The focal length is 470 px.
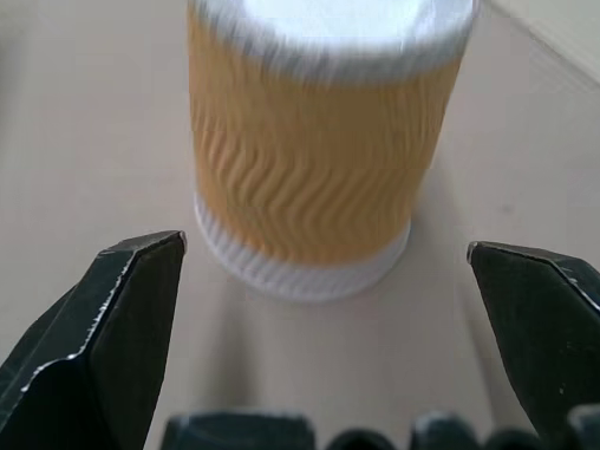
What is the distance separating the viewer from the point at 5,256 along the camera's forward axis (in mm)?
137

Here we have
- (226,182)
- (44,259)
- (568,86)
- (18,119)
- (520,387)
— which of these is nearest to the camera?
(520,387)

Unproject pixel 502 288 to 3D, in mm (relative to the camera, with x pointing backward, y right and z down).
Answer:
(-91, 40, 12)

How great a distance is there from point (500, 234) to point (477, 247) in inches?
2.25

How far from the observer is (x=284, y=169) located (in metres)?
0.101

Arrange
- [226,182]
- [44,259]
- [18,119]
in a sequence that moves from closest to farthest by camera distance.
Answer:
[226,182] → [44,259] → [18,119]

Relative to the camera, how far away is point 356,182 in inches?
4.08

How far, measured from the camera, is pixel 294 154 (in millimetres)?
97

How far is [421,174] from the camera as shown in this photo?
121mm

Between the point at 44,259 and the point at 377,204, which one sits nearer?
the point at 377,204

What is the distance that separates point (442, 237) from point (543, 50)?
0.123 meters

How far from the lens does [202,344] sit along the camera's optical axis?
0.432ft

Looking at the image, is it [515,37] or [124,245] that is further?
[515,37]

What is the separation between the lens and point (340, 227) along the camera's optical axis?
0.115m

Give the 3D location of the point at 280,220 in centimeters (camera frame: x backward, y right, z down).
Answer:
(-11.3, -0.5, -0.1)

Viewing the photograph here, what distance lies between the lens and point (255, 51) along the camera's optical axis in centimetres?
8.5

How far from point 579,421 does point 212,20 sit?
0.085 metres

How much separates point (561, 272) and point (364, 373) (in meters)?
0.068

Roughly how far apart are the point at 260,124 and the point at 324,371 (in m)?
0.072

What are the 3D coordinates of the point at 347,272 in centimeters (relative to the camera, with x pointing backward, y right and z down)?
(-13.4, 1.4, 1.4)

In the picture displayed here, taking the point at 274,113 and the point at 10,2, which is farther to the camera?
the point at 10,2

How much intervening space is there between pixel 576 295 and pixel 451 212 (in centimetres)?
8.7

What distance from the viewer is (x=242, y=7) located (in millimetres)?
87
